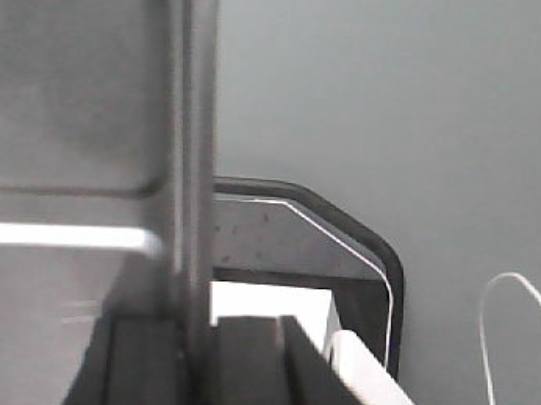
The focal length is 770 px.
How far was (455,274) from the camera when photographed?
3.551 ft

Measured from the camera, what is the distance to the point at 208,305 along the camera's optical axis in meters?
0.123

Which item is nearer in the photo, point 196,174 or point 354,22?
point 196,174

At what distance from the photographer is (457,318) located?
1.094 m

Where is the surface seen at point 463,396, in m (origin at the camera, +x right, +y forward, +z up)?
(0.262, 1.110, -0.265)

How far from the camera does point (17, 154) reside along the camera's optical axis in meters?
0.115

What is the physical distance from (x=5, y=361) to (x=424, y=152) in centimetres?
88.9

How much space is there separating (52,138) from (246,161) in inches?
37.68

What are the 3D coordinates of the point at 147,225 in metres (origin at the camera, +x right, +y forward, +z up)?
(-0.020, 0.124, -0.004)

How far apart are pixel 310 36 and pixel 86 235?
81.8cm

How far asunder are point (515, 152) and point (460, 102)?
0.139 m

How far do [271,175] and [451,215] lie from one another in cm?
24.5

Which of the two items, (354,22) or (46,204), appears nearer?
(46,204)

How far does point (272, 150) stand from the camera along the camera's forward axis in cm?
104.9

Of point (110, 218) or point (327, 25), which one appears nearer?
point (110, 218)

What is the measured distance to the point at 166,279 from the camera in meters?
0.125

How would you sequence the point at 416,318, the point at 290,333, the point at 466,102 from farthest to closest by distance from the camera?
1. the point at 416,318
2. the point at 466,102
3. the point at 290,333

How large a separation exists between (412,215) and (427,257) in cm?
6.3

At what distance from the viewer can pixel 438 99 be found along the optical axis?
88.2 centimetres

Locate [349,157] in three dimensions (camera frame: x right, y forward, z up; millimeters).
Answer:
(102, 1012, 59)

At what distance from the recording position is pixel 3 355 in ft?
0.431

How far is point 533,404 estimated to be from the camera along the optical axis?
42.33 inches

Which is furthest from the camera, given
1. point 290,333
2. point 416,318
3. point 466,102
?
point 416,318
